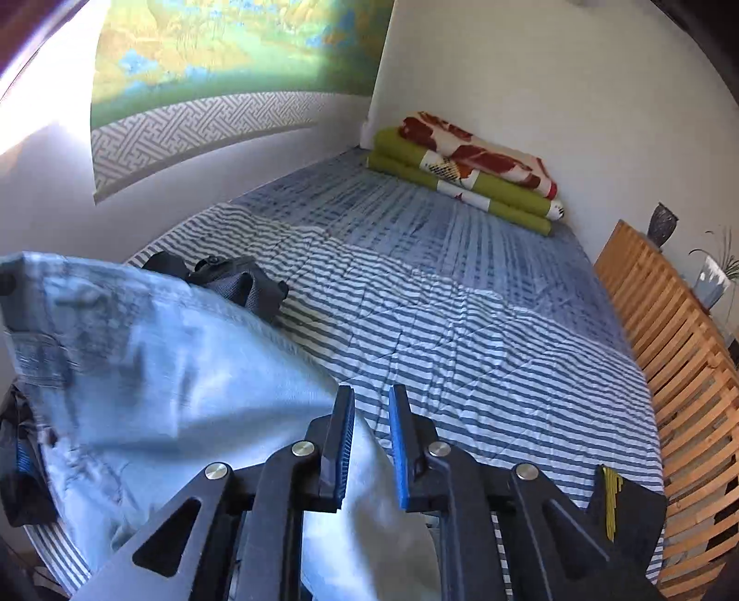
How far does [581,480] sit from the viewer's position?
1.050 ft

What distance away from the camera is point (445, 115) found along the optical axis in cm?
122.2

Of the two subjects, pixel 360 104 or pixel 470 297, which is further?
pixel 360 104

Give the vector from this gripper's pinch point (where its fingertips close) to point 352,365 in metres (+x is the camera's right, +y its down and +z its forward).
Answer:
(-0.024, 0.041, 0.306)

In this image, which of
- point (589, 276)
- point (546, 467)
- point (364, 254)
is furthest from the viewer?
point (589, 276)

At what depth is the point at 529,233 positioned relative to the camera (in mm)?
1041

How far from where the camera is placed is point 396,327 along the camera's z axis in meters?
0.508

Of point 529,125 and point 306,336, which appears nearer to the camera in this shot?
point 306,336

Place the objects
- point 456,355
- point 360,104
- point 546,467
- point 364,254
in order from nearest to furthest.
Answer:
1. point 546,467
2. point 456,355
3. point 364,254
4. point 360,104

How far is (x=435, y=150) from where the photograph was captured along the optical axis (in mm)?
1035

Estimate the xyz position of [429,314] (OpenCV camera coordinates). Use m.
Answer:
(0.119, -0.001, 0.546)

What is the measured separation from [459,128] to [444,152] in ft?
1.343

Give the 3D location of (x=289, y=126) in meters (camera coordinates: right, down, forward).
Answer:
(-0.284, -0.681, 0.849)

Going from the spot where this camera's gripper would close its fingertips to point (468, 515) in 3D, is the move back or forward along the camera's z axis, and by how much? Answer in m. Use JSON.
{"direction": "back", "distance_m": 0.080}

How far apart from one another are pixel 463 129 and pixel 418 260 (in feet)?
3.556

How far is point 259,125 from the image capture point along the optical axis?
28.14 inches

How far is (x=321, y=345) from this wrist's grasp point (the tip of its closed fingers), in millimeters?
331

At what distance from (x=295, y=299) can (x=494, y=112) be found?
143.9 centimetres

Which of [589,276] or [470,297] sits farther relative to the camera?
[589,276]

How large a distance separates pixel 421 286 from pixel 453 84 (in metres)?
1.294

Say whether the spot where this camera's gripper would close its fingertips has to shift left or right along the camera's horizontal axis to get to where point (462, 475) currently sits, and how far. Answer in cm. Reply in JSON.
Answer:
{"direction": "right", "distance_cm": 2.3}

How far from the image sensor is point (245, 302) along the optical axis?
1.215 feet

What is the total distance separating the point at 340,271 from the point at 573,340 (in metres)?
0.585

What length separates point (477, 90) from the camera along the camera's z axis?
1076 mm

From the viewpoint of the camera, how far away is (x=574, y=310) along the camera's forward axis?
0.678 metres

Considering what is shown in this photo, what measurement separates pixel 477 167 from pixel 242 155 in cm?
90.4

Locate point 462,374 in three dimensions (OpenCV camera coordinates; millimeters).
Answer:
(158, 99, 453)
